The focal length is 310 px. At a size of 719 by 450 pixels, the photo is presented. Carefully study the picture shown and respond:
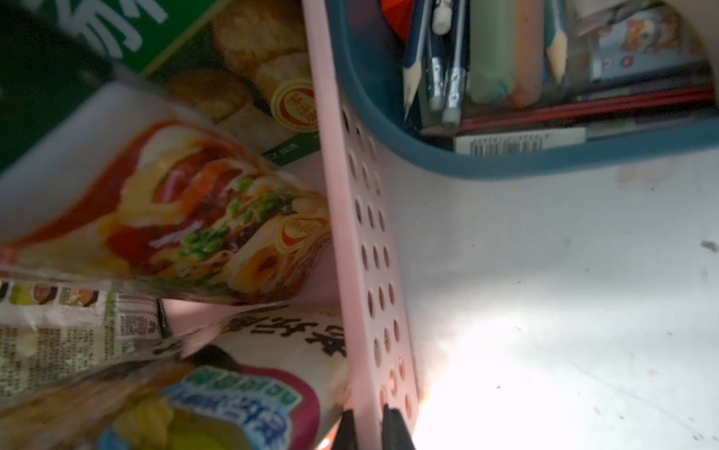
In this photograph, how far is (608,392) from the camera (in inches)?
4.87

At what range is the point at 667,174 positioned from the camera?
0.12 meters

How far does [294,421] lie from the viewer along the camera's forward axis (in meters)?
0.08

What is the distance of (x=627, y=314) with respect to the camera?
123 mm

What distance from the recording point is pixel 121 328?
0.527ft

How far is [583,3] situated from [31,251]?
15.7cm

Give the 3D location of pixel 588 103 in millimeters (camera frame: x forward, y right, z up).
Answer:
(106, 76, 37)

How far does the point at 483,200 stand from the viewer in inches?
5.72

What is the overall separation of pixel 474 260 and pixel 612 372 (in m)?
0.07

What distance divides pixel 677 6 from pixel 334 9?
4.06 inches

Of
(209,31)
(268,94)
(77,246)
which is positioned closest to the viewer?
(77,246)

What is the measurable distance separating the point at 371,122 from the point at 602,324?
12.0cm

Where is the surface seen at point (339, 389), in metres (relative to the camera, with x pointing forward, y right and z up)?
(0.095, -0.006, -0.047)

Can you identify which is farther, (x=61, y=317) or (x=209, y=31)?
(x=61, y=317)

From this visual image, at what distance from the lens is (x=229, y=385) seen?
80 millimetres

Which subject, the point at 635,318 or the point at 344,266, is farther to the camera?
the point at 635,318

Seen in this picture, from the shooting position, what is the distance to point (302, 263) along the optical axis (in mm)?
152
